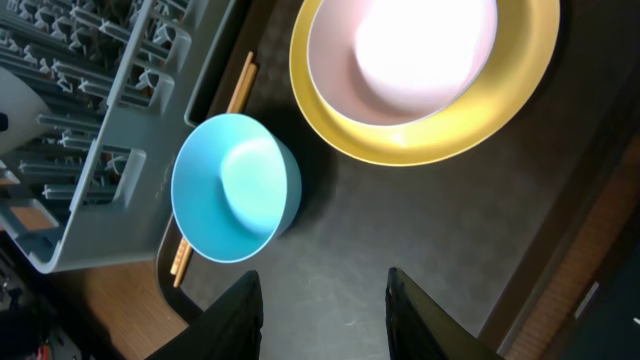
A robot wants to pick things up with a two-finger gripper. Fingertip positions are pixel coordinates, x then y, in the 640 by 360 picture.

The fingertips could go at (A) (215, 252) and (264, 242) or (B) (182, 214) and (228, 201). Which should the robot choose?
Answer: B

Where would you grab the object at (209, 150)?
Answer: [[237, 279], [241, 216]]

